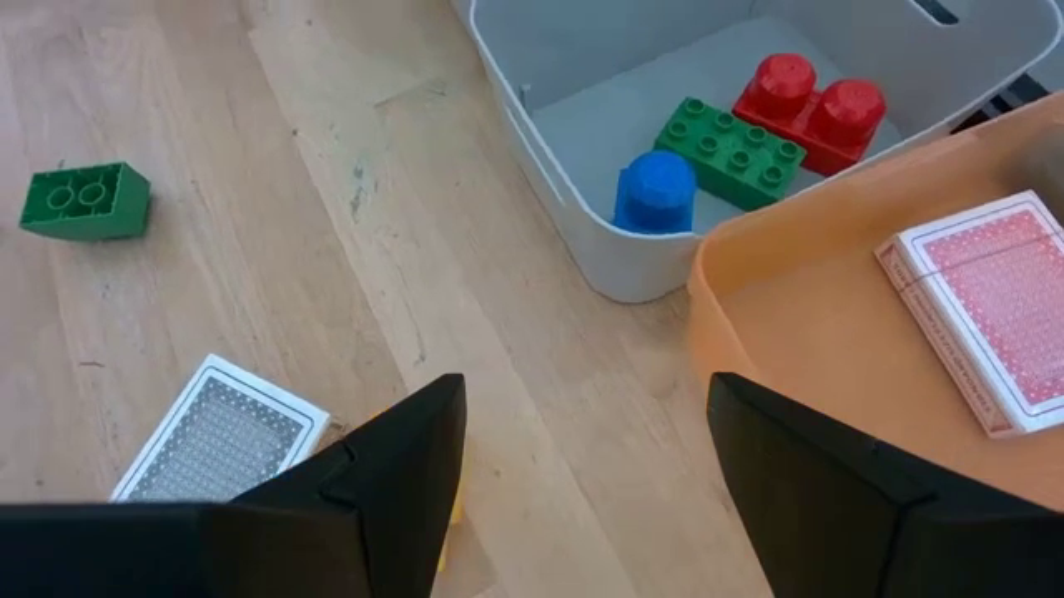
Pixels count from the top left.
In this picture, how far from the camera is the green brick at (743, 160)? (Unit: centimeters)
24.8
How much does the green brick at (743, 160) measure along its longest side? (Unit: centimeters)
6.3
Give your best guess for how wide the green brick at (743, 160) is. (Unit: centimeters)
3.7
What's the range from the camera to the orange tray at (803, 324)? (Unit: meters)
0.237
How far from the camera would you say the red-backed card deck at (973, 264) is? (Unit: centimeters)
22.2
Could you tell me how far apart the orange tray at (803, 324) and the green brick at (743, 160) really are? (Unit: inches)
3.2
